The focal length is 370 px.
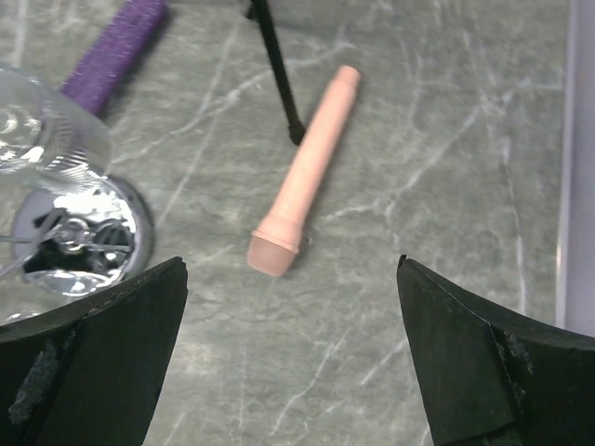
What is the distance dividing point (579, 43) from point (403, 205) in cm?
27.9

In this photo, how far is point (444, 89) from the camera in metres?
0.409

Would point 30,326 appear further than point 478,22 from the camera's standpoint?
No

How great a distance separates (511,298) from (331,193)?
21.9 centimetres

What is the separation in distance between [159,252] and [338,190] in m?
0.206

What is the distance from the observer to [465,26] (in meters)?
0.417

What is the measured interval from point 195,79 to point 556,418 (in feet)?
1.452

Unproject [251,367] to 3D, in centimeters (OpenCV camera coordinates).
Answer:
(-5.5, 15.3, 37.9)

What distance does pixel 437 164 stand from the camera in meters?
0.399

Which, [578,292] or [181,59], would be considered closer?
[578,292]

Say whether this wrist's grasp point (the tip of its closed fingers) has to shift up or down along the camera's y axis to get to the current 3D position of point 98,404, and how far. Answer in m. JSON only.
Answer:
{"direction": "down", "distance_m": 0.025}

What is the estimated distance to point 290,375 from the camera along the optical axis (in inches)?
14.85

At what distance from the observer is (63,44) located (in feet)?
1.411

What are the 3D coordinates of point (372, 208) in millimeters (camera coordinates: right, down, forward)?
(73, -13, 395)

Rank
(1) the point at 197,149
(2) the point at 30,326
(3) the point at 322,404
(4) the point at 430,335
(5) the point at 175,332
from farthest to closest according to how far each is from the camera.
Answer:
(1) the point at 197,149 > (3) the point at 322,404 > (5) the point at 175,332 > (4) the point at 430,335 > (2) the point at 30,326

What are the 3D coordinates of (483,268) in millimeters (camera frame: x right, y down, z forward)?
(189, 50, 384)

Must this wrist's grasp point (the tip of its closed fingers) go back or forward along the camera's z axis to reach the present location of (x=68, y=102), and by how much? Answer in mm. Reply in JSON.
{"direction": "forward", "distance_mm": 90}

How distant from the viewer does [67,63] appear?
0.427 m

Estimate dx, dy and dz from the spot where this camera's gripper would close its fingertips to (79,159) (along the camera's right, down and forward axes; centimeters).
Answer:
(-14.7, -6.0, 9.6)

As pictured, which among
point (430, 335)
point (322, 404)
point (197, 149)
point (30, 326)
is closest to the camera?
point (30, 326)

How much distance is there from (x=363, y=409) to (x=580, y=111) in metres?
0.403

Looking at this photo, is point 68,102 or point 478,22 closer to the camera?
point 68,102

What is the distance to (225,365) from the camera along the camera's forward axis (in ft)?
1.248

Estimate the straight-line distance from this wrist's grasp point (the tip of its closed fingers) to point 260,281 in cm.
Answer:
24.8

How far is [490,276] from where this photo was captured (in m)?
0.383

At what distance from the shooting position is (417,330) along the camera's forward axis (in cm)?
12.2

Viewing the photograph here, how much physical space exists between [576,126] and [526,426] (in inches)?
17.72
